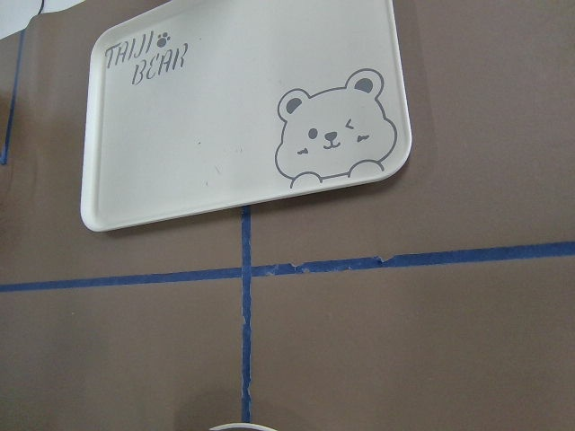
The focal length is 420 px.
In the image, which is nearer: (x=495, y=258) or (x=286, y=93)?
(x=495, y=258)

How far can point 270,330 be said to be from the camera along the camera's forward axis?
373 millimetres

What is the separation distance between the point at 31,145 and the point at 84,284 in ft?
0.772

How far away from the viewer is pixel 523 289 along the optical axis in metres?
0.298

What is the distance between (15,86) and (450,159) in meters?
0.632

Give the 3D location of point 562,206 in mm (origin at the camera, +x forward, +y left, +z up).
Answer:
(297, -197, 6)

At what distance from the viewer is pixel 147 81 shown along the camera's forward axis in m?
0.502

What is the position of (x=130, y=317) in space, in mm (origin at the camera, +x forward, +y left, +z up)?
(443, 168, -110)

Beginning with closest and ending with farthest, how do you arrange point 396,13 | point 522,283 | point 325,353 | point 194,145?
point 522,283 → point 325,353 → point 396,13 → point 194,145

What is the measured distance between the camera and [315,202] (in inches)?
14.91

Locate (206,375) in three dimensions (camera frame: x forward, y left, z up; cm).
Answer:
(39.1, 7.8, -15.2)

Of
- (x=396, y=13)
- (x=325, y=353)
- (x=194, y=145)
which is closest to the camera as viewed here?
(x=325, y=353)

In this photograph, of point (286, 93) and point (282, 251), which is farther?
point (286, 93)

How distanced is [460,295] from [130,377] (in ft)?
1.087

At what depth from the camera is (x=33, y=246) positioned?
21.02 inches

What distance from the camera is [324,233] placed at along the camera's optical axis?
1.210 ft

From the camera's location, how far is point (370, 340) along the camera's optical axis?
335mm

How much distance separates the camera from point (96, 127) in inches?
20.54

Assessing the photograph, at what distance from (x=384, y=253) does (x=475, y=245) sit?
0.070 meters

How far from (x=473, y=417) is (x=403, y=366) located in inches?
2.24

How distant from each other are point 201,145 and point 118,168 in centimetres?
12.0

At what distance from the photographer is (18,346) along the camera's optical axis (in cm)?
50.9

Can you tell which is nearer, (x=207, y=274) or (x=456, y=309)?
(x=456, y=309)
